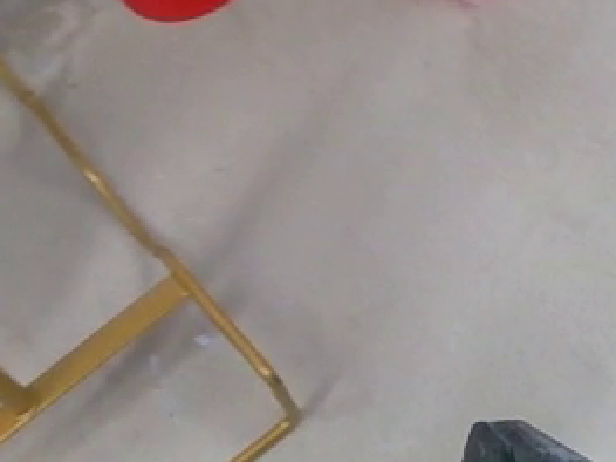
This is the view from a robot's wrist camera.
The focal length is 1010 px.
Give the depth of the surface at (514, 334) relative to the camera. 37.7 centimetres.
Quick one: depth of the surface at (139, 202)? 43.4 centimetres.
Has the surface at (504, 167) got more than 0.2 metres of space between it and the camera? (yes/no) Yes.
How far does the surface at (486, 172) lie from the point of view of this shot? 40.9 centimetres.
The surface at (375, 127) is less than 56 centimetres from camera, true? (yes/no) Yes.
